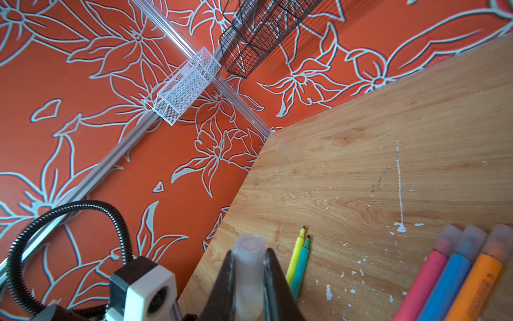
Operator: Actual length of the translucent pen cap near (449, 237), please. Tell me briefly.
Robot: That's around 3.3 centimeters.
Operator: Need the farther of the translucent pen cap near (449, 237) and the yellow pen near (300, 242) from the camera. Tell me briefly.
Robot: The yellow pen is farther.
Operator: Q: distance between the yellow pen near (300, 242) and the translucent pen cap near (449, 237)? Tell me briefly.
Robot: About 21.3 centimeters, straight-line.
